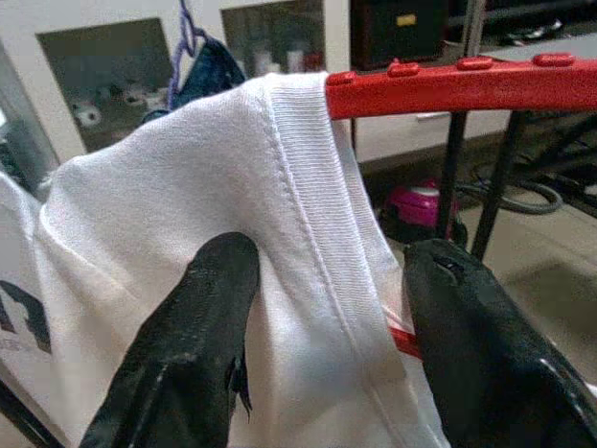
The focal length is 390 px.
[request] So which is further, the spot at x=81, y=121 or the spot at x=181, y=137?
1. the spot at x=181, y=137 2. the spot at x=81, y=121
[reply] 2.
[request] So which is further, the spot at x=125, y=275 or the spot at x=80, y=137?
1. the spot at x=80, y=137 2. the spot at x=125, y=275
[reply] 1.
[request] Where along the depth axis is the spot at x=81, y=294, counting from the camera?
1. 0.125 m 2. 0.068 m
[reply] 1.
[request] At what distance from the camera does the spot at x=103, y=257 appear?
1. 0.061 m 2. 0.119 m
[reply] 2.
